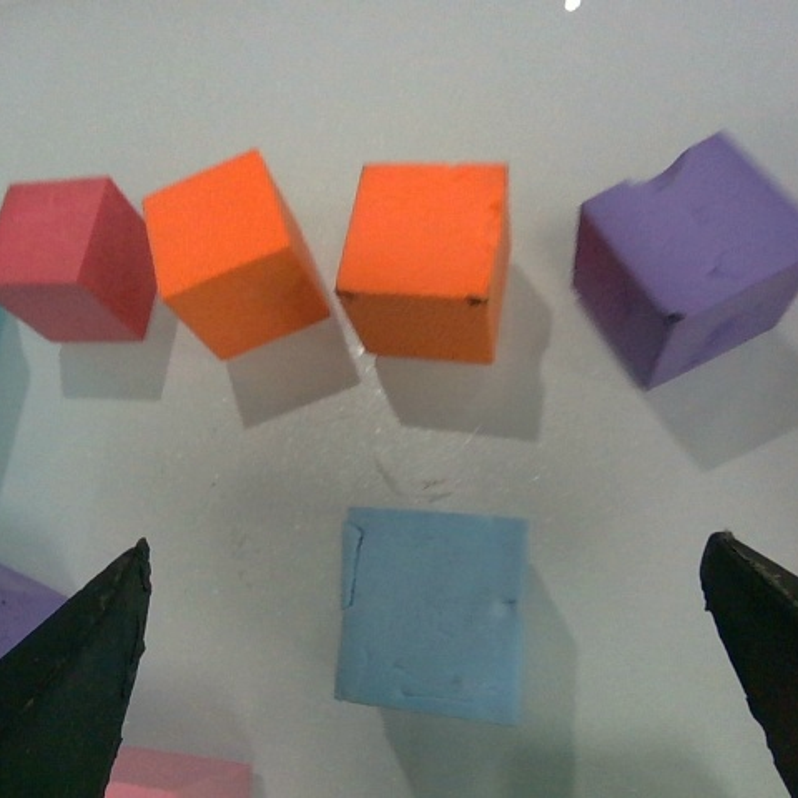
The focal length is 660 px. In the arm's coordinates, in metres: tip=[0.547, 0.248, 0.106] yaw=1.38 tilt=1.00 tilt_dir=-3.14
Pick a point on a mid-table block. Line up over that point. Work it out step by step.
Mid-table block: pixel (434, 614)
Going straight down, the gripper lands at: (472, 638)
Error right in the image ≈ -0.011 m
Error up in the image ≈ 0.007 m
Image right, in the arm's axes = (cos(yaw), sin(yaw)) = (cos(1.38), sin(1.38)) = (0.190, 0.982)
Image up, in the arm's axes = (-sin(yaw), cos(yaw)) = (-0.982, 0.190)
Move = error right × image right + error up × image up = -0.011 × (0.190, 0.982) + 0.007 × (-0.982, 0.190) = (-0.009, -0.009) m
New position = tip + move = (0.547, 0.248) + (-0.009, -0.009) = (0.538, 0.239) m
Distance to move = √((-0.009)² + (-0.009)²) = 0.013 m
Lined up before moving (within 0.02 m)? 0.013 < 0.02, so yes
